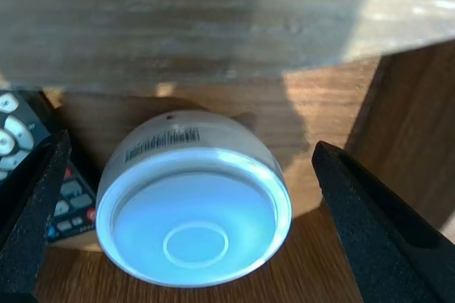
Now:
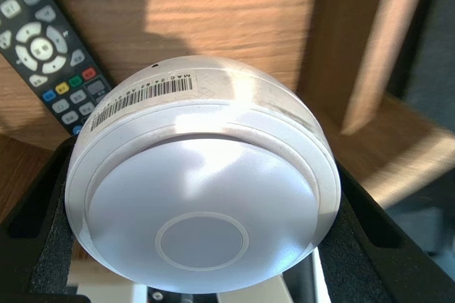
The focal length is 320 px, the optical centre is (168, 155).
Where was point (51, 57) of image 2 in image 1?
[11, 151]
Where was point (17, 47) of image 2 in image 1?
out of view
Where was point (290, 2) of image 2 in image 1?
[335, 101]
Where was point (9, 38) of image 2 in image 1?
out of view
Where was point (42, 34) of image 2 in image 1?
out of view
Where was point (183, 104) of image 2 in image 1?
moved
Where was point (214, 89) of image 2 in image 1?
moved
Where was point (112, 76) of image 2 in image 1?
[96, 167]
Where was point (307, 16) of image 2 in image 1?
[356, 118]
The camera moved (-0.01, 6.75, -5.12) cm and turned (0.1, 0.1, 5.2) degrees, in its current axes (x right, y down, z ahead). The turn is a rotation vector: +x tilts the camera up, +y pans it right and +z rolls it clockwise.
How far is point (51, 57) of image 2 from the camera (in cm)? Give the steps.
Same point in image 1: (11, 151)
Lens distortion: small
With the camera's turn undone = (11, 151) rotated by (-0.1, -0.1, -5.2) degrees = (11, 166)
Shift in y = 166 - 57 = 109 px
Pixels from centre = 166 - 155 = 11 px
Depth = (focal length * move down - pixels from centre * move ahead) / shift = (320 * 6.75 - 11 * (-5.12)) / 109 = (2160 - (-56.32)) / 109 = 2216.32 / 109 = 20.3 cm
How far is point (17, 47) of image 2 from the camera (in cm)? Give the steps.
Same point in image 1: out of view, so can't triangulate
Estimated depth: about 19.5 cm
